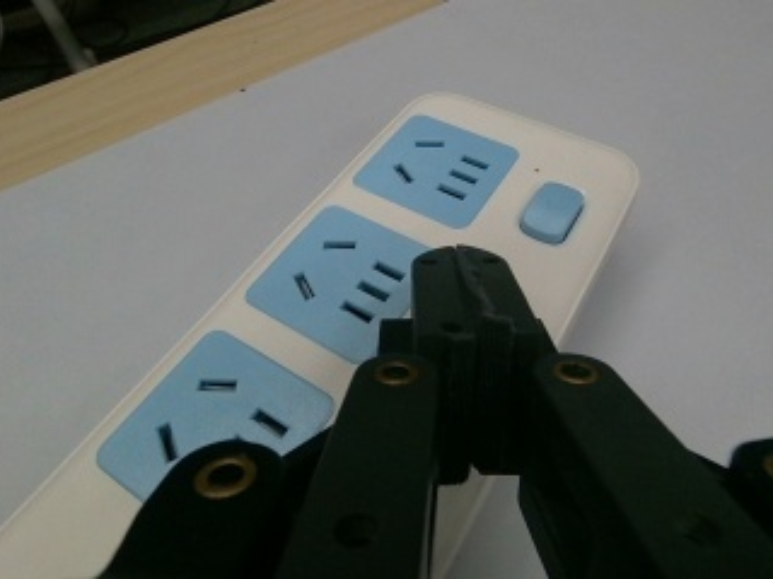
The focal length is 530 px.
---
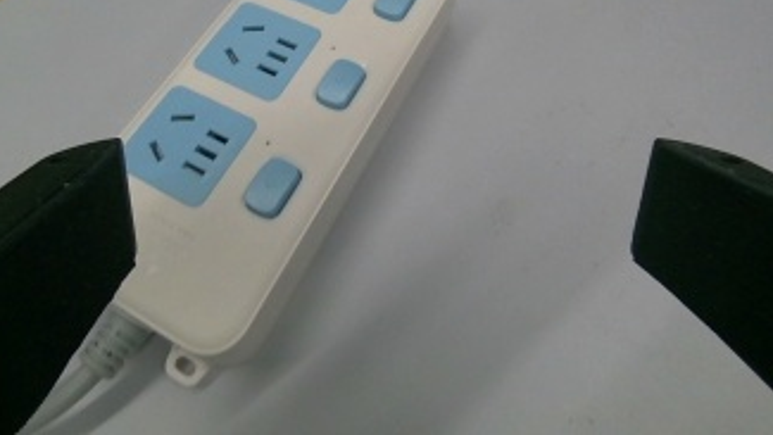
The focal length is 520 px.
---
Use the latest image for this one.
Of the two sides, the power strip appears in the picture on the left.
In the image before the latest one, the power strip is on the right.
